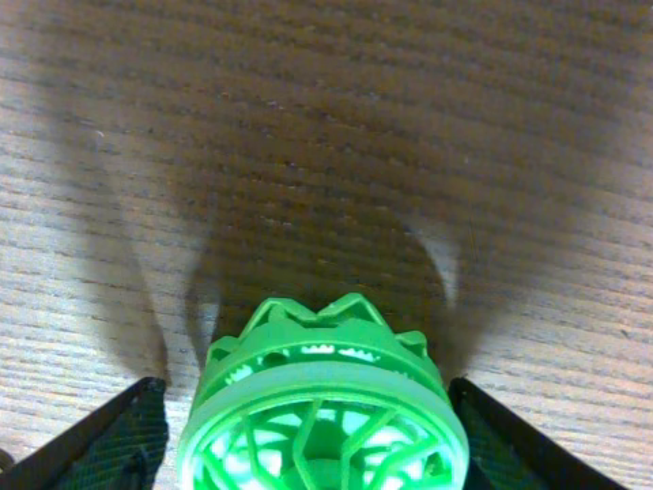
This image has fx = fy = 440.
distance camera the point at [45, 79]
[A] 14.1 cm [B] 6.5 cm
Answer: B
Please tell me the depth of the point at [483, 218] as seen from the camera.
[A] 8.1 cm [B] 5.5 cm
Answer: A
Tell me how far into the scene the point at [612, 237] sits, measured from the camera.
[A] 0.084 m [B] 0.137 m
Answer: A
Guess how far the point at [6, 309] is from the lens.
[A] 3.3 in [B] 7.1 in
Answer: A
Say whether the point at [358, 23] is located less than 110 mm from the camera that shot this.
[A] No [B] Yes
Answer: B
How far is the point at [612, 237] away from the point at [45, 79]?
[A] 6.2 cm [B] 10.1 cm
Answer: B
